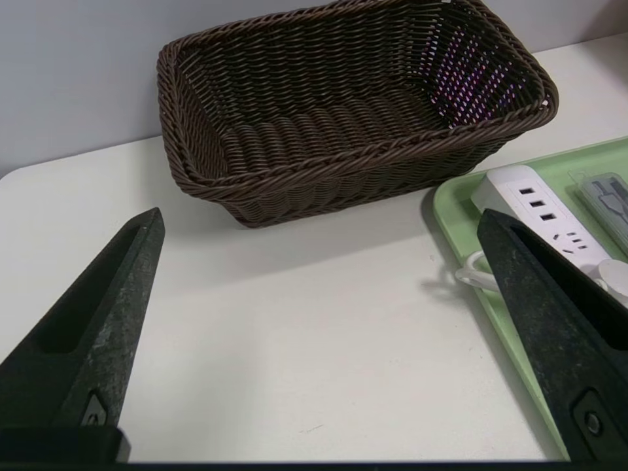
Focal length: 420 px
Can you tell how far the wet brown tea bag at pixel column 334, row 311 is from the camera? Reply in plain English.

I don't see any wet brown tea bag in this image.

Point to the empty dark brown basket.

column 353, row 111

